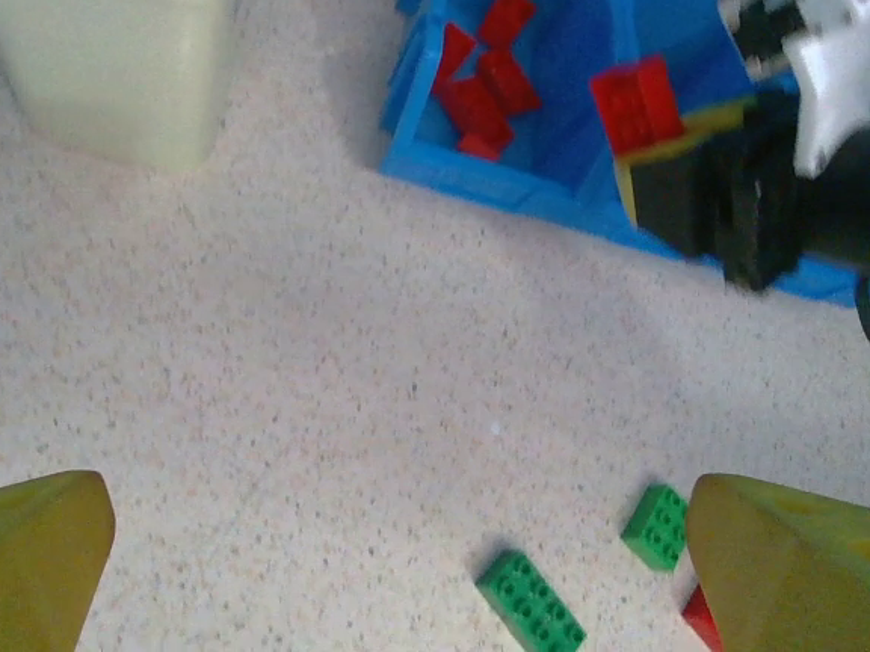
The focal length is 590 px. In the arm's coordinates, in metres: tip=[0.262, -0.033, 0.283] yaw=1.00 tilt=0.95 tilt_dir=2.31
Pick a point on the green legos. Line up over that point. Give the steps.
Green legos: at (530, 598)
Going straight down, the gripper lands at: (230, 541)
Gap right in the picture ≈ 0.176 m
Gap up in the picture ≈ -0.028 m
Picture right, in the arm's axes = (cos(yaw), sin(yaw)) = (cos(1.00), sin(1.00)) = (0.540, 0.841)
Picture up, in the arm's axes = (-sin(yaw), cos(yaw)) = (-0.841, 0.540)
Move = gap right × picture right + gap up × picture up = 0.176 × (0.540, 0.841) + (-0.028) × (-0.841, 0.540) = (0.119, 0.133) m
New position = tip + move = (0.262, -0.033) + (0.119, 0.133) = (0.381, 0.100) m
Distance to move = √(0.119² + 0.133²) = 0.178 m
Lined up to begin with (within 0.02 m)? 0.178 ≥ 0.02, so no
